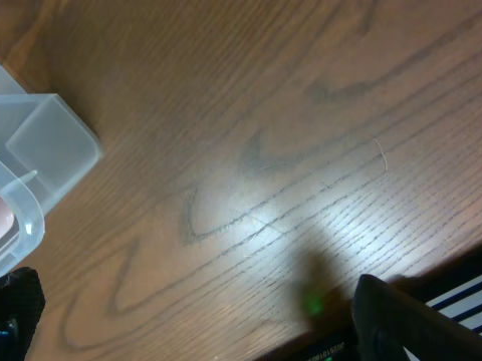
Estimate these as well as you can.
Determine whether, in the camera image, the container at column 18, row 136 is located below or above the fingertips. Above.
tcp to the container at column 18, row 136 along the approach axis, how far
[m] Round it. Around 0.22 meters.
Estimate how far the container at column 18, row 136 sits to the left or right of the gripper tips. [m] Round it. Left: 0.16 meters.
